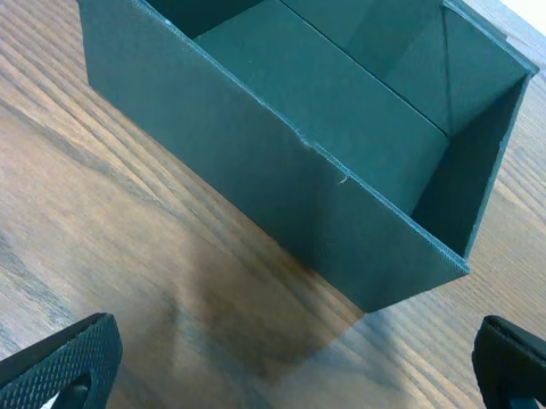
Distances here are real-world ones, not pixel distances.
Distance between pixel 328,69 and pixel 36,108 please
about 196 mm

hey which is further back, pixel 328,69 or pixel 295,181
pixel 328,69

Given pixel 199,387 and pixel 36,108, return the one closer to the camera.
pixel 199,387

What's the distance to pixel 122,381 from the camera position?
about 157 mm

